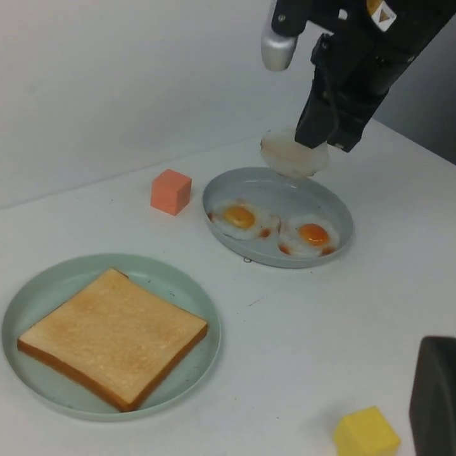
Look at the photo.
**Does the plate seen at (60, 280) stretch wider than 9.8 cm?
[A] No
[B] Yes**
[B] Yes

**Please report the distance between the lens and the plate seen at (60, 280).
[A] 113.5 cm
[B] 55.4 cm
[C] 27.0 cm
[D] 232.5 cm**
[B] 55.4 cm

